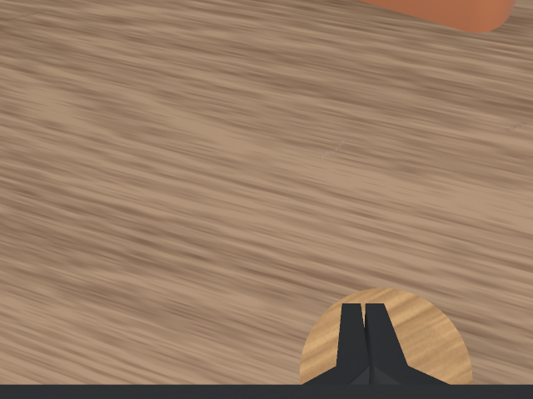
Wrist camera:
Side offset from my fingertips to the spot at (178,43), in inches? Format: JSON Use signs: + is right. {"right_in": -2.5}
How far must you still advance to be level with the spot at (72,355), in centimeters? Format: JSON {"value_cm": 4.4}
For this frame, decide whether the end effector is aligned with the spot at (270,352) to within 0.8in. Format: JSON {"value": false}
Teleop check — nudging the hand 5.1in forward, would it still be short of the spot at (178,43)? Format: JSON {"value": false}
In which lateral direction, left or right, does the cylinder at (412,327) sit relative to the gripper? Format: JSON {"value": "right"}
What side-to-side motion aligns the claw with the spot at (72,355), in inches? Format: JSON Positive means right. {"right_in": -3.7}
